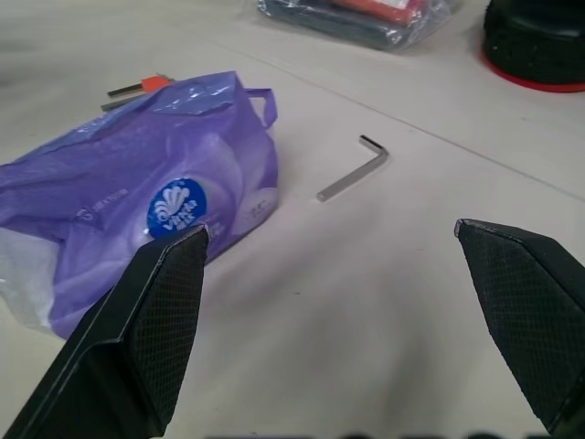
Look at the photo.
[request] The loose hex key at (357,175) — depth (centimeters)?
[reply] Approximately 24.8 cm.
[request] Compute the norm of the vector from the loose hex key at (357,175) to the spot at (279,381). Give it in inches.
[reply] Approximately 5.9 in.
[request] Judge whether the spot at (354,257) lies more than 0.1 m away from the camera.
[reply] Yes.
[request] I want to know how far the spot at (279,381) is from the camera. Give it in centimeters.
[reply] Approximately 14.6 cm.
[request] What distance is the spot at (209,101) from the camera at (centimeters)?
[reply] Approximately 17.1 cm.
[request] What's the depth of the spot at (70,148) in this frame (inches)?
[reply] Approximately 5.8 in.
